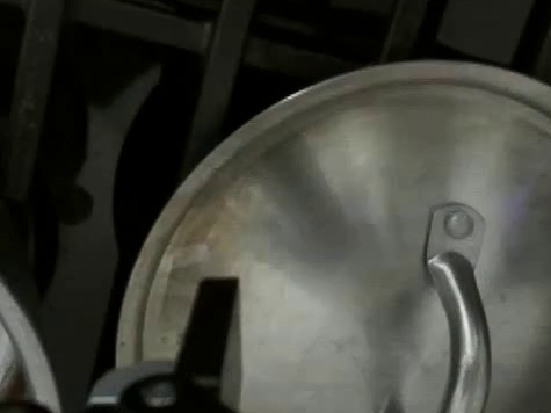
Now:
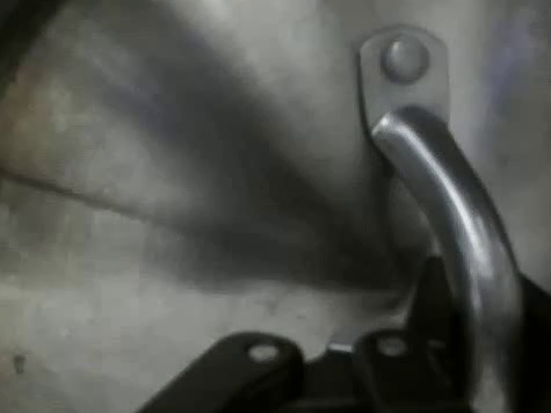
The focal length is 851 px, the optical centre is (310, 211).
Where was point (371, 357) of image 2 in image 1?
on the gripper
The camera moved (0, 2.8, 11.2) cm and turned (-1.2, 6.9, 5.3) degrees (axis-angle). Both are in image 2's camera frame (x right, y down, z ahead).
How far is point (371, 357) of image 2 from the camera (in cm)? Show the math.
Match in image 1: it moves with the camera, so can't triangulate
Depth by eye ≈ 11.9 cm
